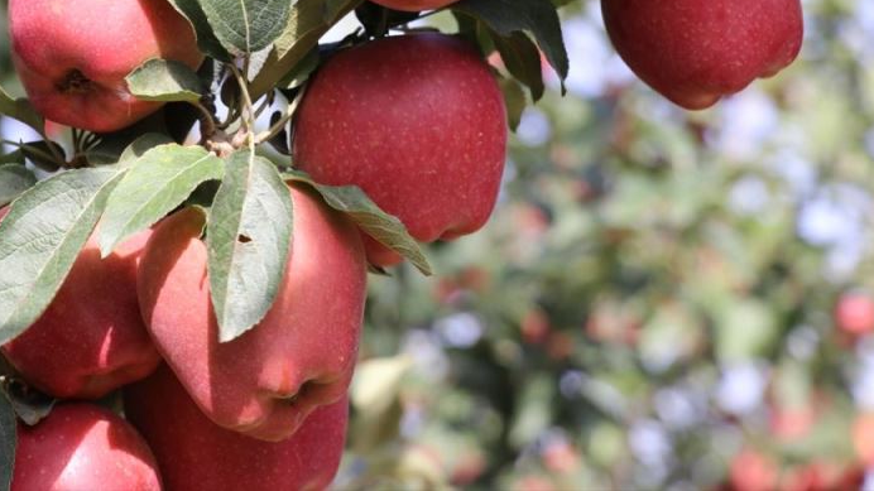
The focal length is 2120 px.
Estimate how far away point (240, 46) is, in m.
0.741
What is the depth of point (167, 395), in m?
0.778
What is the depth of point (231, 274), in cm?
68.5
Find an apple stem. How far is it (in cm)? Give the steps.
Position in the image: (283, 118)
Edges: (262, 141), (307, 85)
Span in the image = √((307 − 262)² + (141 − 85)²) = 72 px
True span ≈ 2.6 cm
Depth = focal length × true span / span in the image = 2120 × 2.6 / 72 = 76.6 cm
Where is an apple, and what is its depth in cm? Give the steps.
Position in the image: (281, 338)
Edges: (147, 323), (361, 318)
Span in the image = √((361 − 147)² + (323 − 318)²) = 214 px
True span ≈ 7.3 cm
Depth = focal length × true span / span in the image = 2120 × 7.3 / 214 = 72.3 cm
